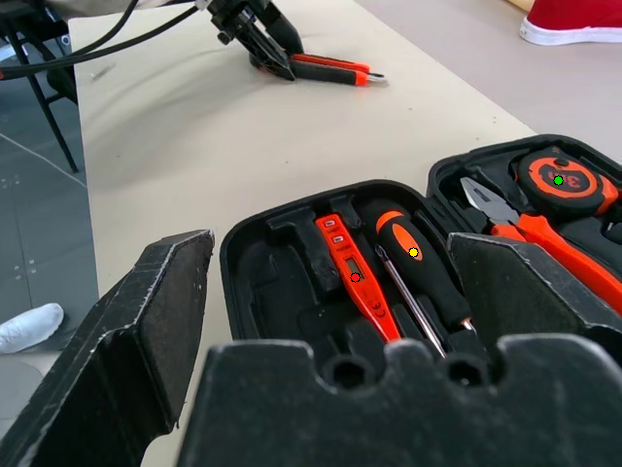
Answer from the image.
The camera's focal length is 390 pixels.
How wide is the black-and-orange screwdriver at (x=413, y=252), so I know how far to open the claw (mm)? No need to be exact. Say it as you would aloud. twenty-five millimetres
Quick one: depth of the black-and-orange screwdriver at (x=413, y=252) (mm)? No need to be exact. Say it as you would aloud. two hundred thirty-three millimetres
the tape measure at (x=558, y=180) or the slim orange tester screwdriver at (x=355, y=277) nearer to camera the slim orange tester screwdriver
